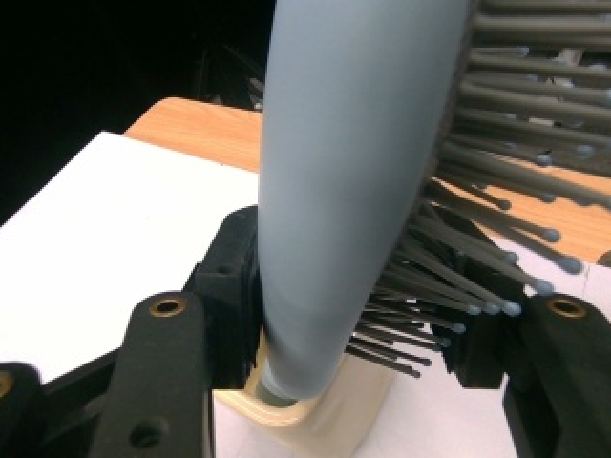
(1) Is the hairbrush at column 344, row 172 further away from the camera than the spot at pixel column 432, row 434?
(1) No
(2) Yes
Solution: 1
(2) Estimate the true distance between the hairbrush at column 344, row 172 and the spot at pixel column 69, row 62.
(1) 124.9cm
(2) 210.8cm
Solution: 1
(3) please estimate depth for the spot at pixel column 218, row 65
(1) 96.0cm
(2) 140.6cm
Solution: 2
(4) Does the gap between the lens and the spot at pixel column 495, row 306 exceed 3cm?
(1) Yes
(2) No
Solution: 1
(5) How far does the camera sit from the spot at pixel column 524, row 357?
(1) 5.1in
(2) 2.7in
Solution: 2
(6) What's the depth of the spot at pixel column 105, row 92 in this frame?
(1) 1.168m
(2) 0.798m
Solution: 1
